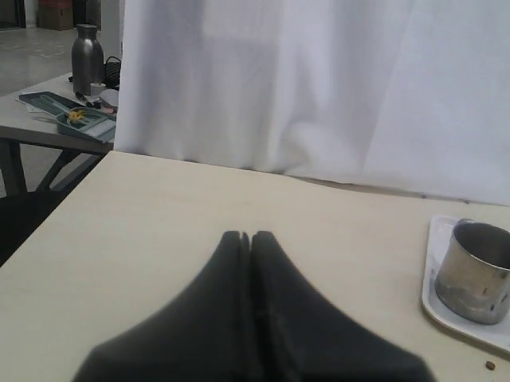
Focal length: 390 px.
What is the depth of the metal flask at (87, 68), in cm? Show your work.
Physical size ≈ 17.3 cm
Edge pixels: (87, 25), (87, 95)
Apparent size = 95 - 25 = 70 px
Distance from the camera = focal length * physical size / apparent size = 390 * 17.3 / 70 = 96.4 cm
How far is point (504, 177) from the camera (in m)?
0.690
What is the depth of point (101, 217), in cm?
51.4
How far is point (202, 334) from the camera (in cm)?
6.3
